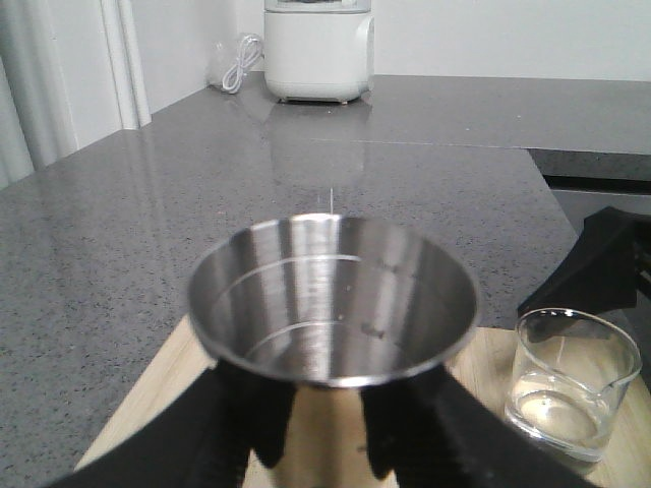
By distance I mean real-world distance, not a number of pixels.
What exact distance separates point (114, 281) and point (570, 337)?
1.095 feet

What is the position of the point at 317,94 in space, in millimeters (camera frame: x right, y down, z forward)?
(-16, -246, 950)

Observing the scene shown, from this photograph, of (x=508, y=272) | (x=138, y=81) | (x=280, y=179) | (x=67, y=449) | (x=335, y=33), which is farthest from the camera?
(x=335, y=33)

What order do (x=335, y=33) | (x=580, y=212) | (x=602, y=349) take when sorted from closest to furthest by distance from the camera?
(x=602, y=349) < (x=580, y=212) < (x=335, y=33)

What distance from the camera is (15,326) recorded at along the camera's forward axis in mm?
356

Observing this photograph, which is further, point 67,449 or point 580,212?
point 580,212

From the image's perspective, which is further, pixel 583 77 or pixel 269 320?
pixel 583 77

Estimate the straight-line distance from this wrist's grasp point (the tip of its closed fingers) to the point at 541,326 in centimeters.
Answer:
16.4

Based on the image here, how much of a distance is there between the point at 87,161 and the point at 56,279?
0.31 meters

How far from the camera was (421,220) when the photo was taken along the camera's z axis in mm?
511

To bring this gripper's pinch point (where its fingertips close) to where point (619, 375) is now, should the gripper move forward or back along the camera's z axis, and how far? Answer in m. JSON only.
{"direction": "forward", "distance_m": 0.107}

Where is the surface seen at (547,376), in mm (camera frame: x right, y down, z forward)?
(101, 70, 231)

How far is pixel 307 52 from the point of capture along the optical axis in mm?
919

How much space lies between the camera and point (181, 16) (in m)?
0.98

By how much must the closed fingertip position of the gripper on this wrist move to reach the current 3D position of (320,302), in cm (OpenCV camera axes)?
(-0.1, -1.4, 0.5)

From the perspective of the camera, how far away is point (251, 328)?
0.366ft

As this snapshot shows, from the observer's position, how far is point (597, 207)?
0.74 m

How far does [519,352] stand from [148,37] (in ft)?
2.77

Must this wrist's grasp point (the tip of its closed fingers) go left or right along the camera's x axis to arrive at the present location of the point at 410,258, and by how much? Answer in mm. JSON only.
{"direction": "right", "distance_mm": 19}

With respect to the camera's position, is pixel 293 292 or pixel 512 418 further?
pixel 512 418

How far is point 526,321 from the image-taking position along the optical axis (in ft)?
0.79

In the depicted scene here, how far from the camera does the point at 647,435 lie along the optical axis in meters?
0.25

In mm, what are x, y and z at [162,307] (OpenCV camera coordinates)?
(-122, 63, 376)

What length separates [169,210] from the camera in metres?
0.53

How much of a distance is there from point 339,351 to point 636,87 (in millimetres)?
1237

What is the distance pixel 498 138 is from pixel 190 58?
2.084 ft

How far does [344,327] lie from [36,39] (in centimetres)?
68.6
